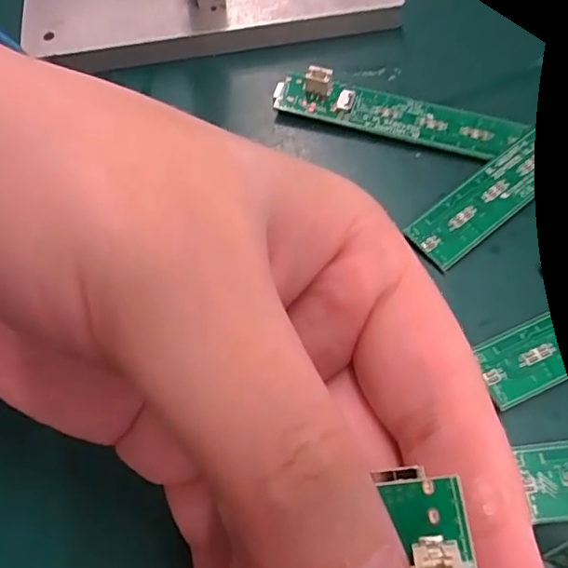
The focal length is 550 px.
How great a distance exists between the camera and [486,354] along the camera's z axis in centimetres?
14.6

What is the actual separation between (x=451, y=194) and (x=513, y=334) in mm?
46

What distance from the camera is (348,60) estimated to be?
213mm

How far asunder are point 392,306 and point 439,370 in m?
0.01

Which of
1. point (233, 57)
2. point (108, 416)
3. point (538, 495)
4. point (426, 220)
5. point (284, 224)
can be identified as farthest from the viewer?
point (233, 57)

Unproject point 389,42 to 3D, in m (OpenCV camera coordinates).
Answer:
(0.040, -0.091, 0.208)

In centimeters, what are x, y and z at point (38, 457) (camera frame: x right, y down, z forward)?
(-6.4, 4.5, 14.4)

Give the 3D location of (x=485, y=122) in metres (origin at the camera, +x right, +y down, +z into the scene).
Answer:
(0.065, -0.052, 0.179)

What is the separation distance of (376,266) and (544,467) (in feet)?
0.26

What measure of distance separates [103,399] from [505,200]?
12.8 cm

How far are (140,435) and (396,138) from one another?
0.404 ft

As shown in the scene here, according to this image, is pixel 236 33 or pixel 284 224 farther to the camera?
pixel 236 33

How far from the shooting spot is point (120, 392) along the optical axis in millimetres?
102

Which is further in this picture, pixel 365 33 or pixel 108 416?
pixel 365 33

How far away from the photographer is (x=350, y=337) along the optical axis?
9.2cm

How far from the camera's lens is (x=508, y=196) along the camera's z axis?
16.7cm

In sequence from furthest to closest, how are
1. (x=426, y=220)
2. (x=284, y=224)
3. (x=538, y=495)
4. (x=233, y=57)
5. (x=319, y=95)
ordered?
(x=233, y=57)
(x=319, y=95)
(x=426, y=220)
(x=538, y=495)
(x=284, y=224)

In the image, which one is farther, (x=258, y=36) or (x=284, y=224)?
(x=258, y=36)

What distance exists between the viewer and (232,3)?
0.20m

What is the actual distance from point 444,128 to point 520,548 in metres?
0.14

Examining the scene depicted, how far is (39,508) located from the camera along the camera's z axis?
0.459ft

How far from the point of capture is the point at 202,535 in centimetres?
10.7

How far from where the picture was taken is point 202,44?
202mm
